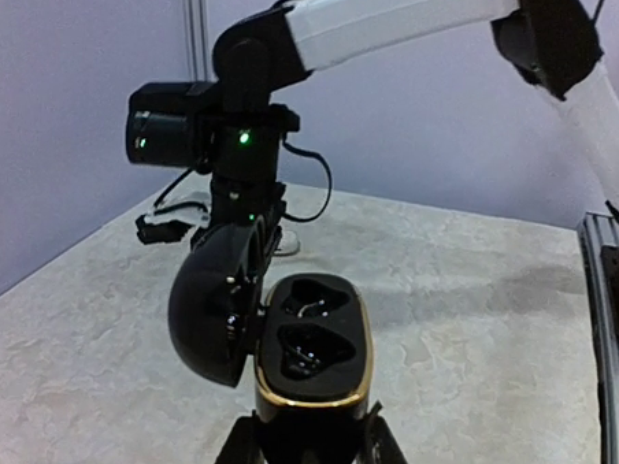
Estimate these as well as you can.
What's the distance to pixel (17, 270) from the camera position, in cm? Tell me briefly.
Close to 56.9 cm.
distance camera pixel (34, 262)
Report lengths in cm. Tell me briefly.
Looks like 59.5 cm.
How far into the scene is pixel (134, 66), counting from the camera, in cm? Tell me briefly.
70.5 cm, roughly.
Compared with pixel (399, 178), is pixel (204, 392) closer to the camera?
Yes.
